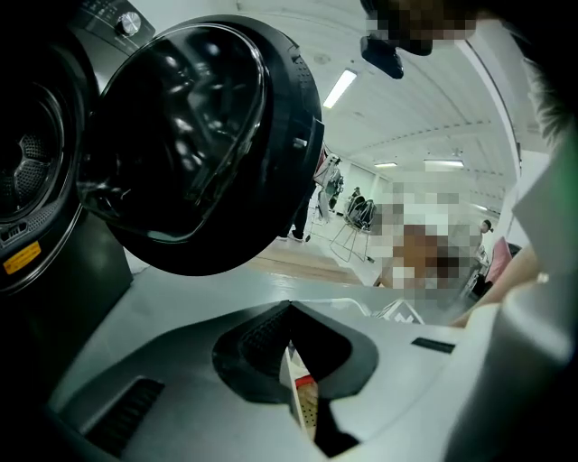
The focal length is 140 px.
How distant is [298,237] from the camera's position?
204.8 cm

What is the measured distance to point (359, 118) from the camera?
267.2 cm

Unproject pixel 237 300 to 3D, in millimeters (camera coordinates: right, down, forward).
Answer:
(-187, 254, 468)

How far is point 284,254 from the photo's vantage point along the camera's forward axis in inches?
43.78

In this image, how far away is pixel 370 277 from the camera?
1.533 metres

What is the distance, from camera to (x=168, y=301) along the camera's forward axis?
353mm

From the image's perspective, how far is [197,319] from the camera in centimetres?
34.5

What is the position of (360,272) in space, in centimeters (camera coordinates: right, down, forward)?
(95.2, 49.4, 160.0)

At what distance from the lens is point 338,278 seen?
96.3cm

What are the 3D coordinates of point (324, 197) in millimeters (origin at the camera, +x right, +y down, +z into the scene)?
(502, -488, 1742)

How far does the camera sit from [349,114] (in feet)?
8.679

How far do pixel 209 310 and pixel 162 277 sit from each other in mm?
264

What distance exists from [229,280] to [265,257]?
44.5 cm

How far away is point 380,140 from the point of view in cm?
328.6
